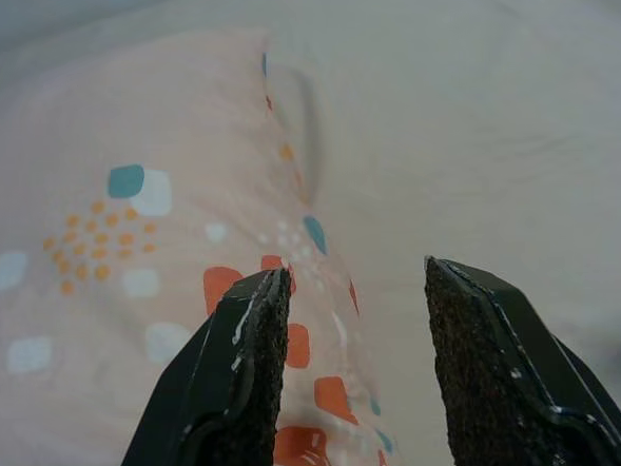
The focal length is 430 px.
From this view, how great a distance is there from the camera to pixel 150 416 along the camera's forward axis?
65 millimetres

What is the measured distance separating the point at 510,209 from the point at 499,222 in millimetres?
20

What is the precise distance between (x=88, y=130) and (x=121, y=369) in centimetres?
18.0

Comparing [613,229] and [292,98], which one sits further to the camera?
[292,98]

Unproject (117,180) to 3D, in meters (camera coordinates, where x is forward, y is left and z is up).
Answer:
(0.256, 0.114, 0.031)

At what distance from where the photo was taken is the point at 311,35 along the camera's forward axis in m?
0.613

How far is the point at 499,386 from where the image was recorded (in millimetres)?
68

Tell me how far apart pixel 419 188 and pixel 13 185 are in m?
0.331

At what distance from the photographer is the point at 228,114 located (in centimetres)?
32.8

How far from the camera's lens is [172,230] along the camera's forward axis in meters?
0.235

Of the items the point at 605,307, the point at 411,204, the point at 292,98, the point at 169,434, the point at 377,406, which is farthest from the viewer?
the point at 292,98

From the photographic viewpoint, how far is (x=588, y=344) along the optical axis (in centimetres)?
31.1

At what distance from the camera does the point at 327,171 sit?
0.452 meters

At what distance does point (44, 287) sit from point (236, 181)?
0.393ft

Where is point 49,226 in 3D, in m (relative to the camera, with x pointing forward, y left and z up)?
(0.241, 0.145, 0.004)

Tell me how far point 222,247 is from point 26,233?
0.110 m

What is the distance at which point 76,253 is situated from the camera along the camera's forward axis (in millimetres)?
226

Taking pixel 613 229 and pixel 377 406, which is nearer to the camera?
pixel 377 406

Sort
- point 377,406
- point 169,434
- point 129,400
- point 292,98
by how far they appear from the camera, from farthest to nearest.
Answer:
point 292,98
point 377,406
point 129,400
point 169,434

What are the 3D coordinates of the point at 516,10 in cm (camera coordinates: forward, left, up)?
(58.1, -28.1, 30.5)

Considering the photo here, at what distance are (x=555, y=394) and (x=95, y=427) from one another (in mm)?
179

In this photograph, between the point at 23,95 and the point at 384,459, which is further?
the point at 23,95

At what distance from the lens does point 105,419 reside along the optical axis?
0.178 meters
